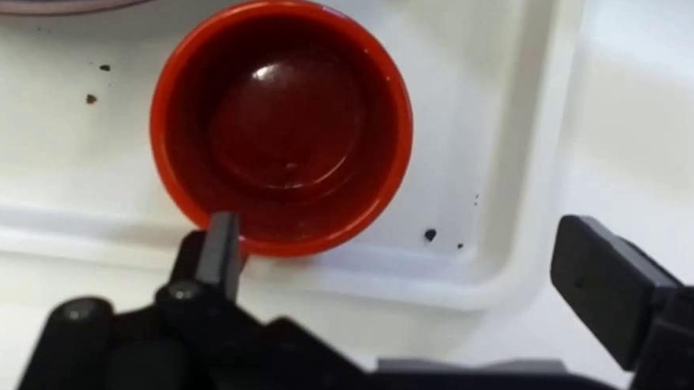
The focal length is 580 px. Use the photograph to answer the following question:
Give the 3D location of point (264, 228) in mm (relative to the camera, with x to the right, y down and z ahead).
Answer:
(-33, 13, 229)

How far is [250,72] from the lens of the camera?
26.7 cm

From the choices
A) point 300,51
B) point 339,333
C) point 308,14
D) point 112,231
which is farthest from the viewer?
point 339,333

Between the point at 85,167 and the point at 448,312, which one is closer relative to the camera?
the point at 85,167

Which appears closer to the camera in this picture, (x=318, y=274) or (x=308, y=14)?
(x=308, y=14)

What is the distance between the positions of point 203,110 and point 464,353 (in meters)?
0.189

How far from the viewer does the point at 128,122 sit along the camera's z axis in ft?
0.920

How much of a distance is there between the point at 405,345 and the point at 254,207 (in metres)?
0.123

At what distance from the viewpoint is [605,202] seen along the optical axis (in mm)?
310

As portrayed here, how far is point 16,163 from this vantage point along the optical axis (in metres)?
0.280

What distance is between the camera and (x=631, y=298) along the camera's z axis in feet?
0.447

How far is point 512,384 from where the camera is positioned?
99mm

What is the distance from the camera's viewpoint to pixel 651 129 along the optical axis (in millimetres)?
303

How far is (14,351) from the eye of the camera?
0.303 meters

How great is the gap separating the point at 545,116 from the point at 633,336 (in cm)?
15.8

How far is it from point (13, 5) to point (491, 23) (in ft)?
0.692

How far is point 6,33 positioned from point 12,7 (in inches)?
2.85

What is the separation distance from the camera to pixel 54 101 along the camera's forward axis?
0.275m

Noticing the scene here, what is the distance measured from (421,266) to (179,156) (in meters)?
0.144

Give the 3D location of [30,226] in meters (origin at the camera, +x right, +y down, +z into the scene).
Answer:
(-0.160, 0.016, 0.278)

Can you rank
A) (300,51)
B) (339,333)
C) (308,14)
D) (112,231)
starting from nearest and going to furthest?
1. (308,14)
2. (300,51)
3. (112,231)
4. (339,333)

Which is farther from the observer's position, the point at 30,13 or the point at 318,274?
the point at 318,274

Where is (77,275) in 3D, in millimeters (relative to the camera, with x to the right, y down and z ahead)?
(-143, 43, 296)
